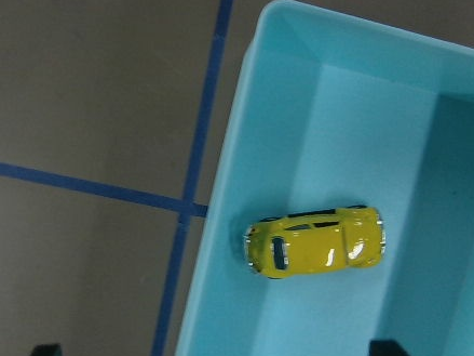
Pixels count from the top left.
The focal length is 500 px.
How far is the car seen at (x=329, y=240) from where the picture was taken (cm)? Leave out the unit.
38

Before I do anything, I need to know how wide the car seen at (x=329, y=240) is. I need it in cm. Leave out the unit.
5

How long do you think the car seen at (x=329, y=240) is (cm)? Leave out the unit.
11

